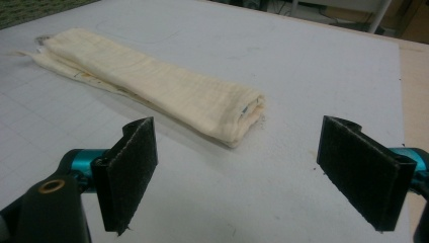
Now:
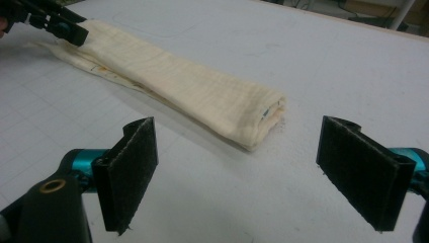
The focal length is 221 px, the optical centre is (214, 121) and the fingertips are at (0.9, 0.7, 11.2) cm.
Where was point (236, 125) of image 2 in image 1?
[218, 123]
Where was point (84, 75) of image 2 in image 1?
[67, 82]
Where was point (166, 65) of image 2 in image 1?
[149, 69]
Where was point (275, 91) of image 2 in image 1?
[254, 90]
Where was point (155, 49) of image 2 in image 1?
[138, 54]
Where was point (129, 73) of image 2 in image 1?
[112, 78]
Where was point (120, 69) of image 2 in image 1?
[104, 74]
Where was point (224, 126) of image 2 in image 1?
[205, 124]
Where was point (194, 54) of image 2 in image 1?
[177, 58]
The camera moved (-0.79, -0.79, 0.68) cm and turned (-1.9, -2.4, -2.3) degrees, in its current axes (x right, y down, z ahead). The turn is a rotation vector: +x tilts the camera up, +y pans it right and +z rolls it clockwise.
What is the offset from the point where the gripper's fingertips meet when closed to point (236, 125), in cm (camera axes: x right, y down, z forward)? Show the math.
In image 1: (218, 123)
Lens distortion: small
With the camera's turn undone = (218, 123) rotated by (1.9, 2.4, 2.3) degrees = (227, 116)
Disparity in x = 227 - 236 = -9 px, too small to triangulate
Depth by eye ~ 19.0 cm
Right of the camera = (x - centre x) * depth / focal length = (236 - 214) * 19.0 / 221 = 1.9 cm
Down from the camera = (y - centre y) * depth / focal length = (125 - 121) * 19.0 / 221 = 0.3 cm
Offset = (right, down, depth) - fingertips = (1.9, 0.3, 19.0) - (0.9, 0.7, 11.2) = (1.0, -0.4, 7.8) cm
Between the fingers? no
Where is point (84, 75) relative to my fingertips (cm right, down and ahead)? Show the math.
In image 1: (67, 82)
Lens distortion: small
With the camera's turn undone = (67, 82) rotated by (1.9, 2.4, 2.3) degrees = (81, 70)
Disparity in y = 70 - 75 = -5 px, too small to triangulate
Depth by eye ~ 26.3 cm
Right of the camera = (x - centre x) * depth / focal length = (84 - 214) * 26.3 / 221 = -15.5 cm
Down from the camera = (y - centre y) * depth / focal length = (75 - 121) * 26.3 / 221 = -5.5 cm
Offset = (right, down, depth) - fingertips = (-15.5, -5.5, 26.3) - (0.9, 0.7, 11.2) = (-16.4, -6.2, 15.1) cm
Between the fingers? no
